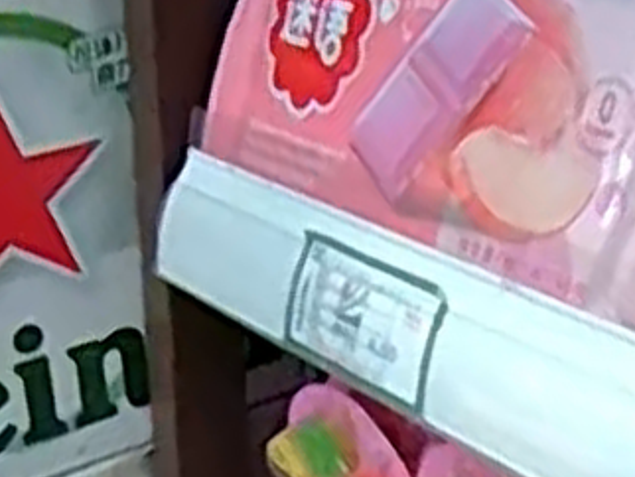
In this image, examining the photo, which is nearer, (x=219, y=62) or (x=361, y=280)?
(x=361, y=280)

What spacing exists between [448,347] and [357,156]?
0.07m

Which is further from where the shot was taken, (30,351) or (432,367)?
(30,351)

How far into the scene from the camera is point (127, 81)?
50.2cm

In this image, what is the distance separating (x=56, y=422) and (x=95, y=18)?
5.59 inches

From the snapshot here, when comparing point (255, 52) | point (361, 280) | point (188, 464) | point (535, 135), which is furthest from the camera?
point (188, 464)

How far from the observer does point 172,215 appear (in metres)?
0.48

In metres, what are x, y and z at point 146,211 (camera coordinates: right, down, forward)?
(-0.058, -0.009, 0.495)

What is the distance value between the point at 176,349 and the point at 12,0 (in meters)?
0.14

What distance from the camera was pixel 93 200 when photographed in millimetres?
506

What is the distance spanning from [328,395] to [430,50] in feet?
0.41

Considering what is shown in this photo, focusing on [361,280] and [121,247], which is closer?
[361,280]

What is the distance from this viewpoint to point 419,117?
40.1 cm

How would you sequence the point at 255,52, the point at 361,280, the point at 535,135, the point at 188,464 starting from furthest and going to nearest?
the point at 188,464
the point at 255,52
the point at 361,280
the point at 535,135

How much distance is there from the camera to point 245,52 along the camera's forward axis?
1.570ft

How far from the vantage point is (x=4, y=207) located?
48.5 centimetres

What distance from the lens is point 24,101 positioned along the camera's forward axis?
0.48 metres

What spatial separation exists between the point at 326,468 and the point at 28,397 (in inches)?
4.35

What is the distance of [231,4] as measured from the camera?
486 millimetres

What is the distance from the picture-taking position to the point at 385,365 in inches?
15.30

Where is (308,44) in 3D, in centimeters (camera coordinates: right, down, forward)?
(-0.3, -6.0, 44.5)

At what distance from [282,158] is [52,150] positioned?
8.8cm

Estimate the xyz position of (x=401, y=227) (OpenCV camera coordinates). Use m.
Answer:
(0.023, -0.003, 0.397)
